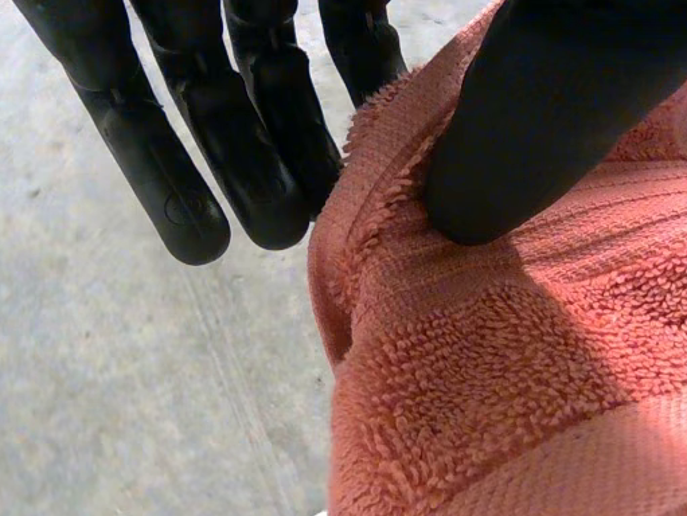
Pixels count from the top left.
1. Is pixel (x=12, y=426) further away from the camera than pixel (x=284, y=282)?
No.
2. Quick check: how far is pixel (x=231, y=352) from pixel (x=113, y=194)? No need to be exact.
24 centimetres.
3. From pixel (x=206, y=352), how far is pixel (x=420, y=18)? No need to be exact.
62 centimetres.
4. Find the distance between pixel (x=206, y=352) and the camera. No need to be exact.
64 centimetres.
